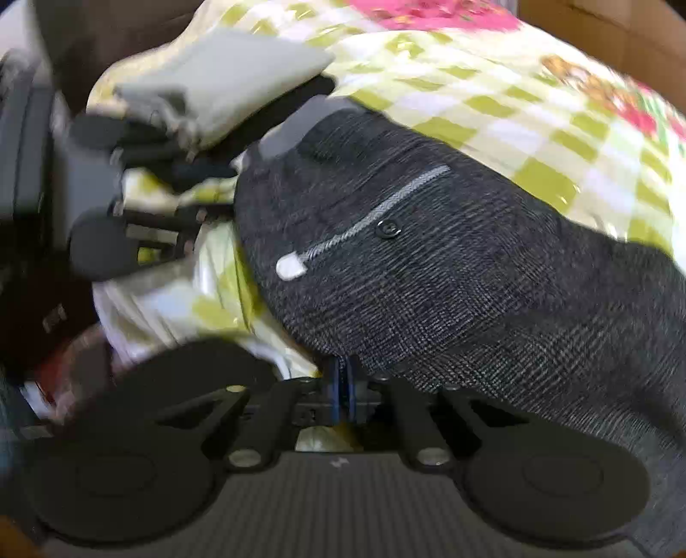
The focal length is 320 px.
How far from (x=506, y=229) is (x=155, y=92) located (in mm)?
355

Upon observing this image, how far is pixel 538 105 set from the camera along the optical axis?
312mm

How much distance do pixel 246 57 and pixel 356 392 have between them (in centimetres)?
40.1

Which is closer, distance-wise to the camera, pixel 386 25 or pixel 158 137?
pixel 158 137

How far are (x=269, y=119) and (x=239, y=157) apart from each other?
0.065 m

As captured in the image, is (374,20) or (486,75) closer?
(486,75)

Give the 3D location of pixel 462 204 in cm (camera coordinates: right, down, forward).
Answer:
(7.5, -5.1, 18.1)

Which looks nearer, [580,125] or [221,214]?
[221,214]

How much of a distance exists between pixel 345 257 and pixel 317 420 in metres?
0.109

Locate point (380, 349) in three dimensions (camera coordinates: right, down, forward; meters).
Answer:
(0.021, 0.029, 0.157)

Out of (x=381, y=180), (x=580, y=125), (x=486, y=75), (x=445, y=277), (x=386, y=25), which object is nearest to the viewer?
(x=445, y=277)

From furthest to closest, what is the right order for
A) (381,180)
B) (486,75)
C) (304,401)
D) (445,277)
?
1. (486,75)
2. (381,180)
3. (445,277)
4. (304,401)

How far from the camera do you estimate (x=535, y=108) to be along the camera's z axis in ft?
1.003

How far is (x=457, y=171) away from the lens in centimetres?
19.4

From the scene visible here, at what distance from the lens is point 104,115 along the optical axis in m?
0.154

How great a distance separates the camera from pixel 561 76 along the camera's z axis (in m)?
0.423

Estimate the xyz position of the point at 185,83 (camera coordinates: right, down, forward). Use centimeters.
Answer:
(-17.2, -23.1, 27.7)

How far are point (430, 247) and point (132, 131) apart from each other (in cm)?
21.1

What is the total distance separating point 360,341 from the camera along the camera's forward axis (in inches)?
6.36

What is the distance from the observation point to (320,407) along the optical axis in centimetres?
9.4

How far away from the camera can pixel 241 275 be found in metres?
0.214

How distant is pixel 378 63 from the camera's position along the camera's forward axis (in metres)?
0.414
